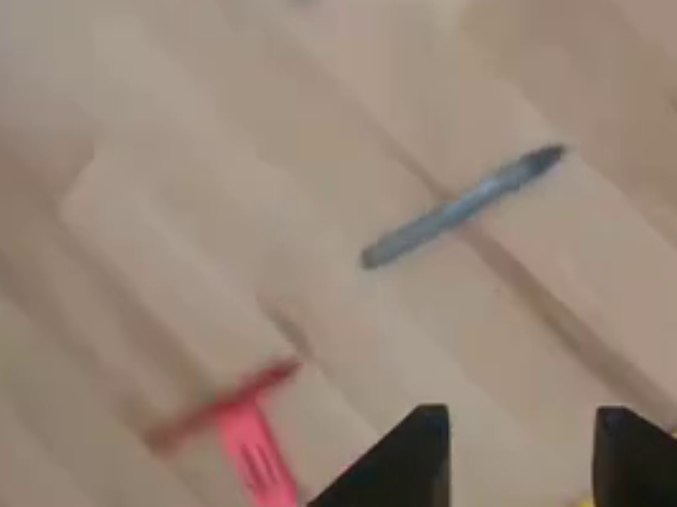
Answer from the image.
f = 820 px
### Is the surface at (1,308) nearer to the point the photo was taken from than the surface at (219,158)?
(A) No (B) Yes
(A)

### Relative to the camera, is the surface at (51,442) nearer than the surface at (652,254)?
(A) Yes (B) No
(B)

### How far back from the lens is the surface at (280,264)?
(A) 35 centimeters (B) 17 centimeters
(A)

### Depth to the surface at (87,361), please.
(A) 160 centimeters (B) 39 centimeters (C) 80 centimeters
(B)

